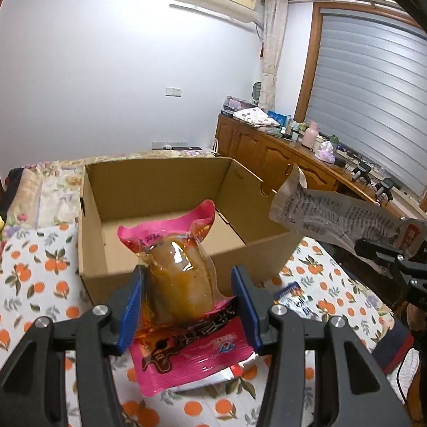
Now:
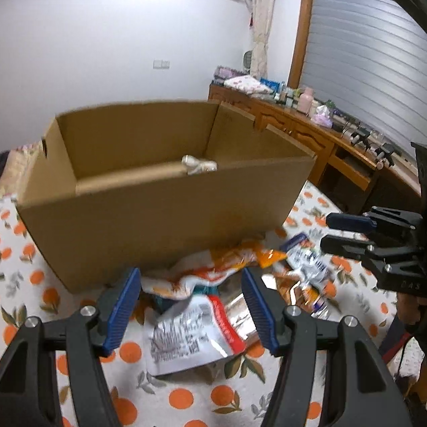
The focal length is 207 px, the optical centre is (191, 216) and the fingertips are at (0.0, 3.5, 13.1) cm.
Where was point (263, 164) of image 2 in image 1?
[262, 241]
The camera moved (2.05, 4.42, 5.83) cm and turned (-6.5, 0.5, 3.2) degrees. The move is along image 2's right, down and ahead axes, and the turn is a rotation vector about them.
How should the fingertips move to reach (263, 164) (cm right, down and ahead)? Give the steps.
Match in image 1: (262, 241)
Lens distortion: too large to triangulate
Depth ≈ 17.4 cm
Right of the camera ≈ 6.5 cm
Down from the camera ≈ -4.7 cm
From the fingertips = (right, down, depth) − fingertips = (6.5, -4.7, 17.4) − (0.0, 3.5, 13.1) = (6.5, -8.2, 4.3) cm
Is that point where the fingertips would close? no
